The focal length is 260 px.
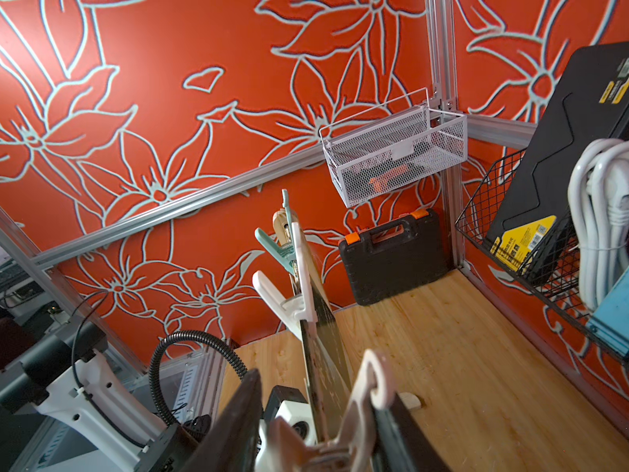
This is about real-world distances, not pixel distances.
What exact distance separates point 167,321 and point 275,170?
1.755 ft

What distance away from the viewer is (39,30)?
462mm

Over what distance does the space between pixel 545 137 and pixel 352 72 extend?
14.84 inches

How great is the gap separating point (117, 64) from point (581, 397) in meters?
1.00

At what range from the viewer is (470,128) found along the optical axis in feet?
1.68

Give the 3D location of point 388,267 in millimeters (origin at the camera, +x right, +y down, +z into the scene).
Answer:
(202, 79, 715)

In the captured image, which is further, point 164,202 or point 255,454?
point 164,202

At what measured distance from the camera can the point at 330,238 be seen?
2.400 feet

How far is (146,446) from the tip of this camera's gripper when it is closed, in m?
0.31

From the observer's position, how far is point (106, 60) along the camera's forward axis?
1.614 ft

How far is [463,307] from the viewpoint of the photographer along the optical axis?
0.66 meters

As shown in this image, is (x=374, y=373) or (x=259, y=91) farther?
(x=259, y=91)

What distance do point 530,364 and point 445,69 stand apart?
0.57 m

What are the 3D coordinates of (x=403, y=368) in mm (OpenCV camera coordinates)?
(195, 272, 586)

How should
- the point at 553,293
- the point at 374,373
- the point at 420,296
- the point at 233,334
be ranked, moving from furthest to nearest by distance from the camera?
the point at 233,334 > the point at 420,296 > the point at 553,293 > the point at 374,373

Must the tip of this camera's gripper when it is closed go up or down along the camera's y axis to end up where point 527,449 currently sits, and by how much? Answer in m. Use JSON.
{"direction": "down", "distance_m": 0.264}

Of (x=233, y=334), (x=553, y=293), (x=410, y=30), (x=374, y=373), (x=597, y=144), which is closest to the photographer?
(x=374, y=373)

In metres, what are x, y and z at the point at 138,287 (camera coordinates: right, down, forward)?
(-0.478, 0.130, 0.721)

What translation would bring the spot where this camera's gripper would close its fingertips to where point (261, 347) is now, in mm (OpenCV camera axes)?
(-152, 249, 668)

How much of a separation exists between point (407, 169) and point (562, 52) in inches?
9.45

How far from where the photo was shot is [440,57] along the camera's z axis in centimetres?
53.7

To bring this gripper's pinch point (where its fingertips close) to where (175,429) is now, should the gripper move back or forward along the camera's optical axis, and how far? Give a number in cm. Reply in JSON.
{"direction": "forward", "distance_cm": 18.6}

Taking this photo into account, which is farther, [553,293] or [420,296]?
[420,296]

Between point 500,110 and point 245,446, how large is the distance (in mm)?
586

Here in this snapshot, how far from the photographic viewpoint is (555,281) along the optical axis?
1.045ft

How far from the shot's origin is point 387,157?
47.7 cm

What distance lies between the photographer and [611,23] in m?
0.28
